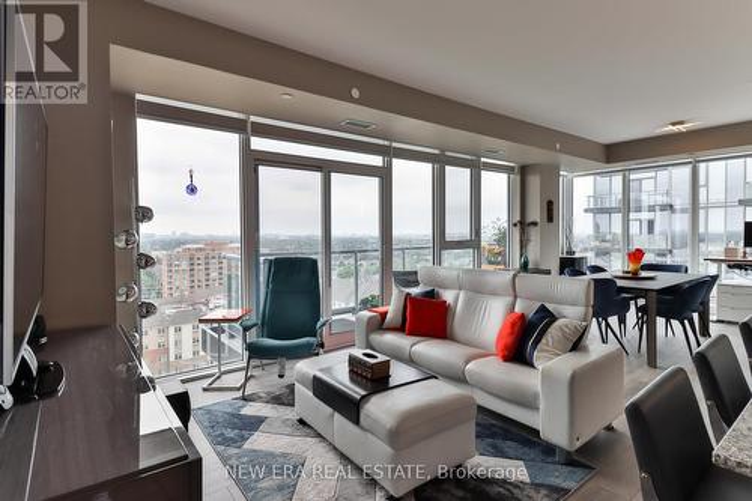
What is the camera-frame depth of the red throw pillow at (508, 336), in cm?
292.4
